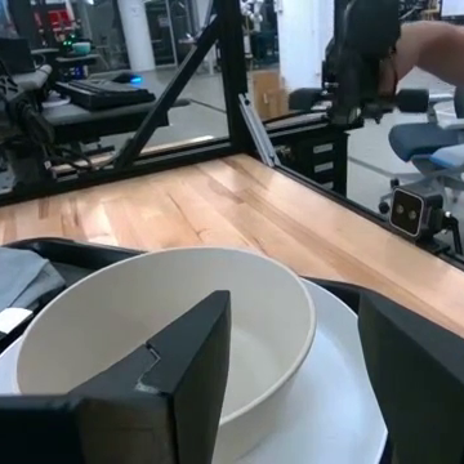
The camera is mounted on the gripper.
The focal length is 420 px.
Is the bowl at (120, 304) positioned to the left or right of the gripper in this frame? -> left
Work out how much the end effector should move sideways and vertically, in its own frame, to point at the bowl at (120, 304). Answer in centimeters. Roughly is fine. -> left 11 cm and down 10 cm
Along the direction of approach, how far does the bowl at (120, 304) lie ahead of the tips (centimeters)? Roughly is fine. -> 18 cm
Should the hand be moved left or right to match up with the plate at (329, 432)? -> right
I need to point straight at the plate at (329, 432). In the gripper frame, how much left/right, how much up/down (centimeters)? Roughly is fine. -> right 3 cm and down 14 cm
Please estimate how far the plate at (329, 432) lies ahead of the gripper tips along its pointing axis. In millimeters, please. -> 98 mm
